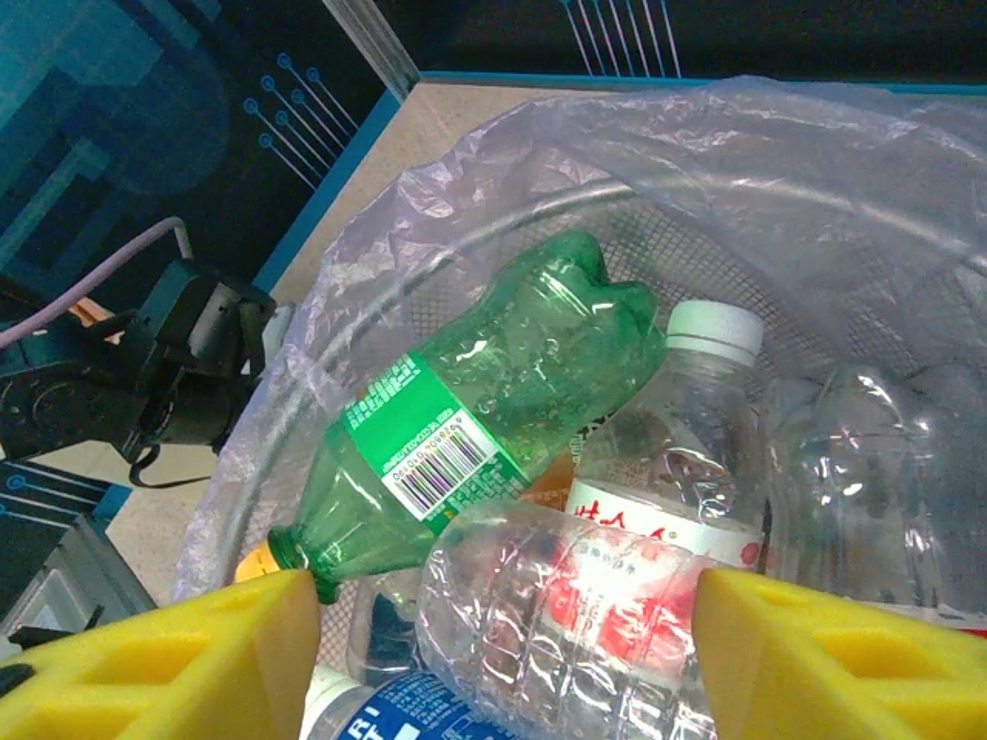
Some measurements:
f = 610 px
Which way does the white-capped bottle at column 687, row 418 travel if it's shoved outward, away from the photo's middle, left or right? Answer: right
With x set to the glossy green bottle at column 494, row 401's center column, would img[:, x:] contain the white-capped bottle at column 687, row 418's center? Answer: yes
